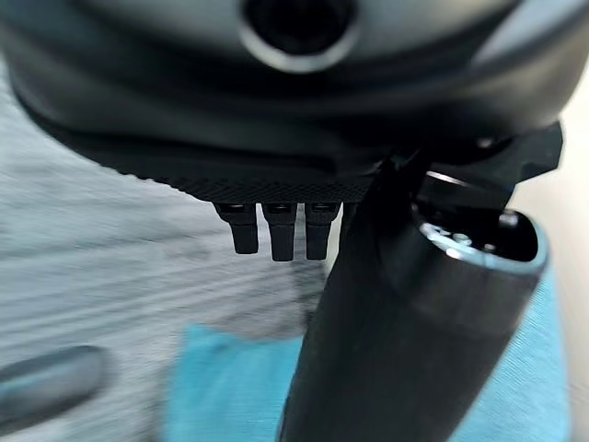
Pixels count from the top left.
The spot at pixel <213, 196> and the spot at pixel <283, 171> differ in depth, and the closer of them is the spot at pixel <283, 171>.
